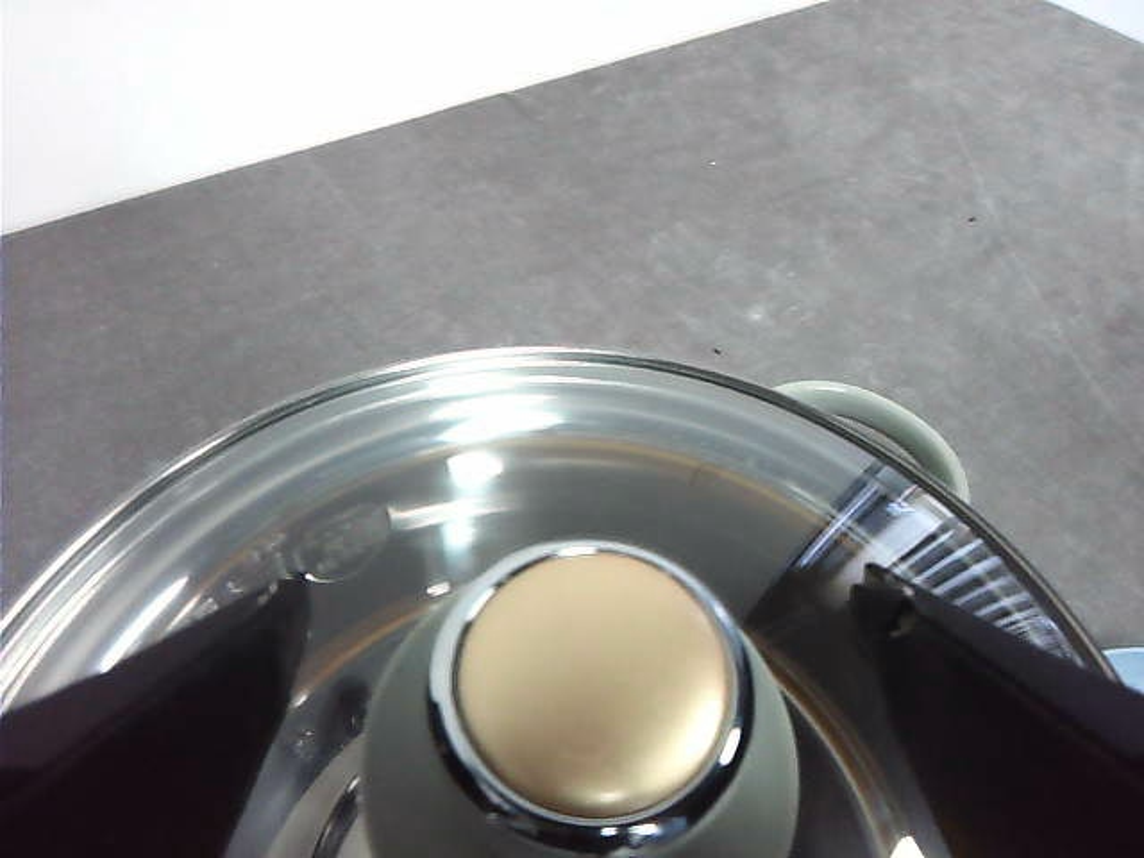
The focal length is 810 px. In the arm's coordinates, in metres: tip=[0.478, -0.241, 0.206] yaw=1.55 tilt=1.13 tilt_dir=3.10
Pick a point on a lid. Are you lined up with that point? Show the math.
Lid: pixel (379, 490)
Where the gripper would land, going straight down: (584, 593)
Offset right in the picture ≈ -0.051 m
Offset up in the picture ≈ 0.065 m
Picture right, in the arm's axes = (cos(yaw), sin(yaw)) = (cos(1.55), sin(1.55)) = (0.021, 1.000)
Picture up, in the arm's axes = (-sin(yaw), cos(yaw)) = (-1.000, 0.021)
Move = offset right * picture right + offset up * picture up = -0.051 * (0.021, 1.000) + 0.065 * (-1.000, 0.021) = (-0.066, -0.050) m
Goal = tip + move = (0.478, -0.241) + (-0.066, -0.050) = (0.412, -0.291) m
Distance to move = sqrt((-0.066)^2 + (-0.050)^2) = 0.083 m
Lined up (within 0.02 m)? 0.083 >= 0.02, so no
